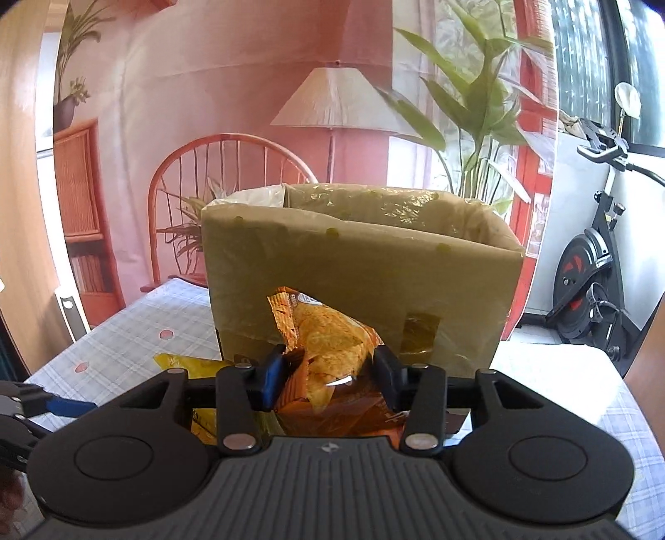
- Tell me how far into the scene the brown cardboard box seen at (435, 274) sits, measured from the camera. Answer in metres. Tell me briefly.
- About 0.229 metres.
